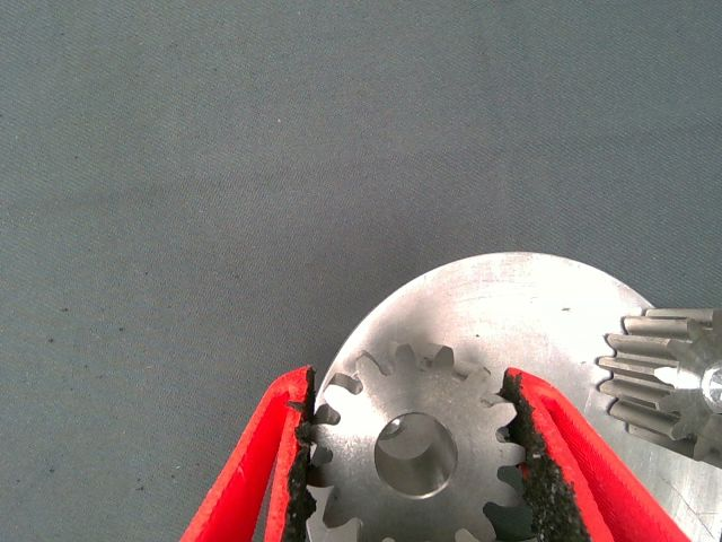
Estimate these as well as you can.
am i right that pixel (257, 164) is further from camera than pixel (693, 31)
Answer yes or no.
No
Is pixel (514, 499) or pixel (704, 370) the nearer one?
Pixel (514, 499)
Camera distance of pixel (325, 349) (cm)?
14.3 cm
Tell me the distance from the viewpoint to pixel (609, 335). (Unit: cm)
14.4 cm
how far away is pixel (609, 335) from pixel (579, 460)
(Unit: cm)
8.4 cm
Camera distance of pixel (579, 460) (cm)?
7.4 cm
